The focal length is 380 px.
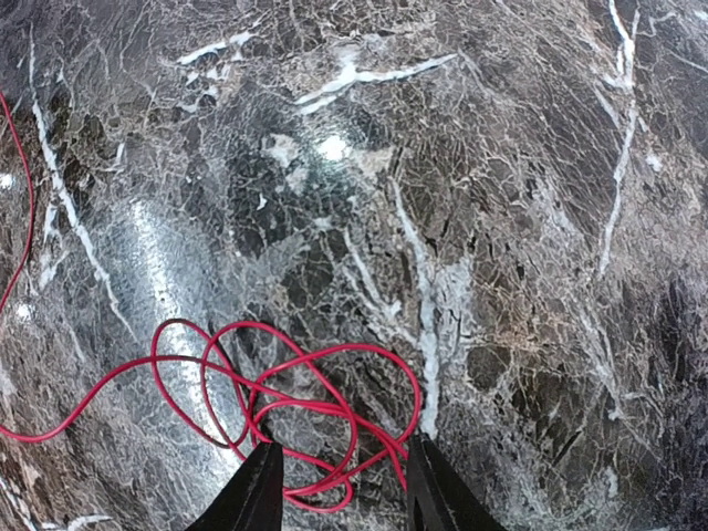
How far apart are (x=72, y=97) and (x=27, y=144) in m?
0.042

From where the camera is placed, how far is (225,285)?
0.138 metres

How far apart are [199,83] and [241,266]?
0.291 ft

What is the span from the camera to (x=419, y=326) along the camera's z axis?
12.8 centimetres

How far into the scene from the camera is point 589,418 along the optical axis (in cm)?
11.6

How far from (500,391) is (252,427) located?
89mm

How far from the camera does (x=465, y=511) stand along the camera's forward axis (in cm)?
6.0

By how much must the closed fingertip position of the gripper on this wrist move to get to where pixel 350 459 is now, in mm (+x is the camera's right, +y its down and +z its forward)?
(2, 18, 32)

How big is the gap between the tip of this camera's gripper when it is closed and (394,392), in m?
0.038

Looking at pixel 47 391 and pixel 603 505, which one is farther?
pixel 47 391

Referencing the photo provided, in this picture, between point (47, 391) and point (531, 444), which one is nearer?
point (531, 444)

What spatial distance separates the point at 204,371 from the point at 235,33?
0.498 ft

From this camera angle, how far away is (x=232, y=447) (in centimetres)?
12.9

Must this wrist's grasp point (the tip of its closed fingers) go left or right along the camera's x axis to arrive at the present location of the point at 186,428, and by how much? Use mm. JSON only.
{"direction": "left", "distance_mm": 63}

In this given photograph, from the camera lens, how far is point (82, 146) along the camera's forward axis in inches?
6.17

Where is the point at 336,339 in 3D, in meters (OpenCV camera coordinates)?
(-0.002, 0.025, 0.131)

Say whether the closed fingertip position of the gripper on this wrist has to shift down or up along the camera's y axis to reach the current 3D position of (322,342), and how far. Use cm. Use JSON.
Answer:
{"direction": "up", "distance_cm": 2.5}

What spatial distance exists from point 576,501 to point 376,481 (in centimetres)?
8.3

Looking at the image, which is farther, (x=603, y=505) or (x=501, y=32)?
(x=501, y=32)

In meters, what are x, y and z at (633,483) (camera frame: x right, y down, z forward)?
(0.122, 0.091, 0.109)

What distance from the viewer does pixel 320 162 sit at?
139 millimetres

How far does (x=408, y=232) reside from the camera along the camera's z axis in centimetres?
13.2

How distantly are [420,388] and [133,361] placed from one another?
0.377 feet

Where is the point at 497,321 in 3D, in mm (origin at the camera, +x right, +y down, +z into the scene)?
(54, 19, 125)

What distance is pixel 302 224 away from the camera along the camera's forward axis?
0.137 meters
